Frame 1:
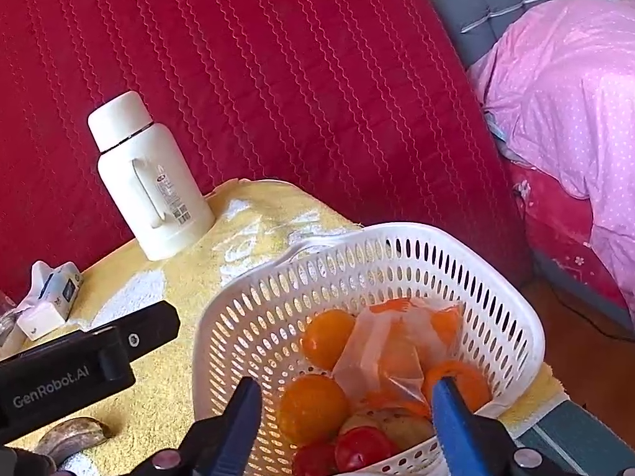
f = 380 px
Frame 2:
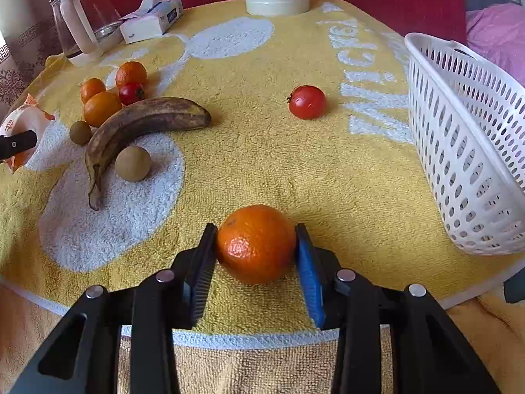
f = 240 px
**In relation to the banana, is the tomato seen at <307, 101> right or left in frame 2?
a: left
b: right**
b

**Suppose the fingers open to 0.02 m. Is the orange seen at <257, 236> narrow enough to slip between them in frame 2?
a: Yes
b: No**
b

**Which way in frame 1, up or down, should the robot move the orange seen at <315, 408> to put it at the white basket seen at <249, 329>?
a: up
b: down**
a

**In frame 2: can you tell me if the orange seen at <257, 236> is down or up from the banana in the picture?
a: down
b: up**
a

